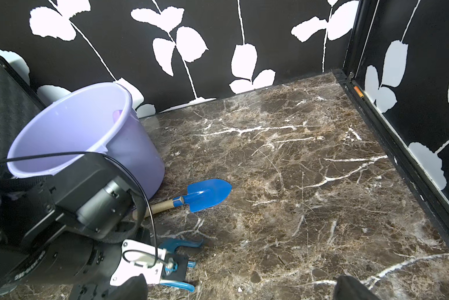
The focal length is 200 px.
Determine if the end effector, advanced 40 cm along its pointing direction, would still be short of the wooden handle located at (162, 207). no
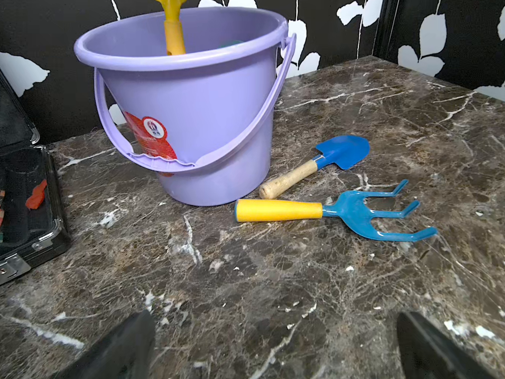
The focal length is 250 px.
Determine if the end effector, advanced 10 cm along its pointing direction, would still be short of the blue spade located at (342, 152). yes
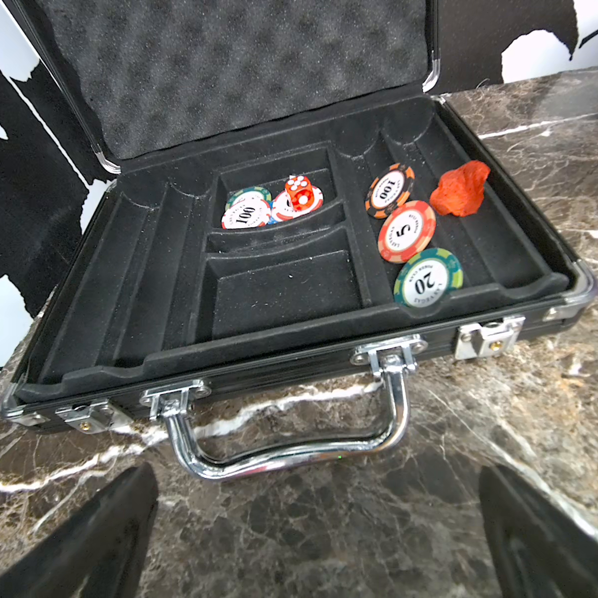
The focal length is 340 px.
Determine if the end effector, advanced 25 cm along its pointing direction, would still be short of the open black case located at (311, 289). no
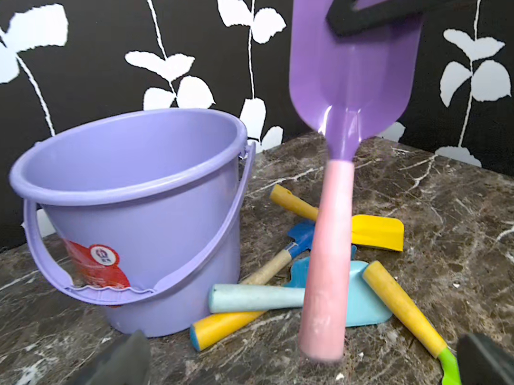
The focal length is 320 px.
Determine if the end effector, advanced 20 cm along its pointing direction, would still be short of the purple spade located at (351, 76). no
